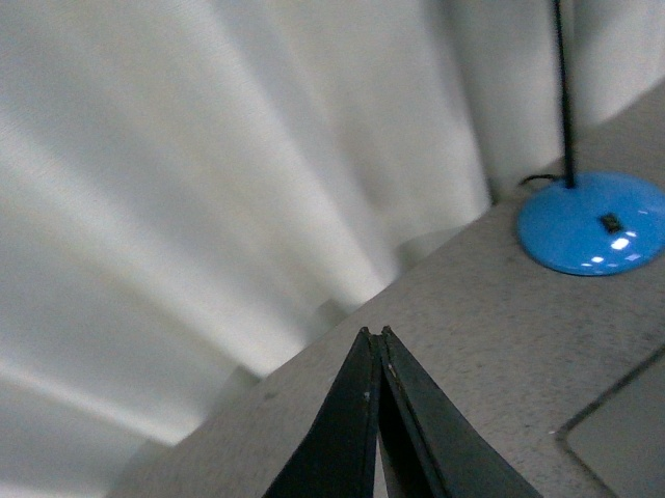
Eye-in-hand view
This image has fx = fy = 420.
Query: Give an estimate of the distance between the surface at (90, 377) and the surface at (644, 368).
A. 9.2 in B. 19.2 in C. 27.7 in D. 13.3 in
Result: B
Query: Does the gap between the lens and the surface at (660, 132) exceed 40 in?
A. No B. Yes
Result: A
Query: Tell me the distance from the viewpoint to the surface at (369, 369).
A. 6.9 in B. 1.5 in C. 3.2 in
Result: C
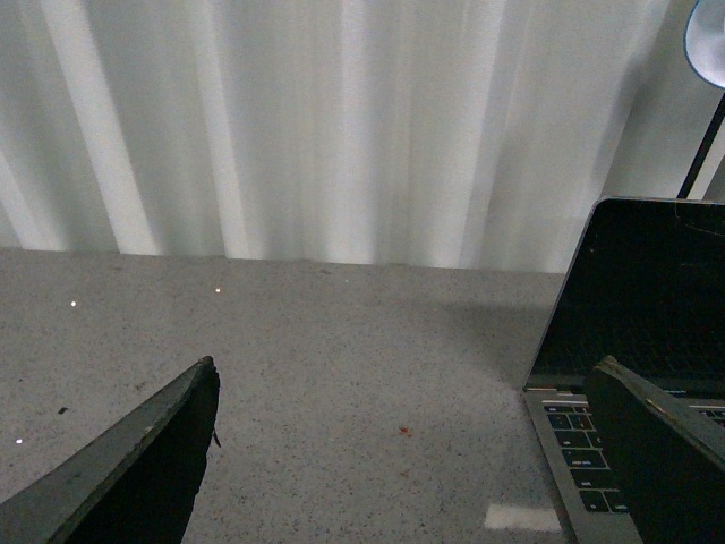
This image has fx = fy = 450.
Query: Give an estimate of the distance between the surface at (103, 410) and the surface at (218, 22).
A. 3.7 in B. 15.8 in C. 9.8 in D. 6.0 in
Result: B
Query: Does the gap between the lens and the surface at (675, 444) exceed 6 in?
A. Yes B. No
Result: B
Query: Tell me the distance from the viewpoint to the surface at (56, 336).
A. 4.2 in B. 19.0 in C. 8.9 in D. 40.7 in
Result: B
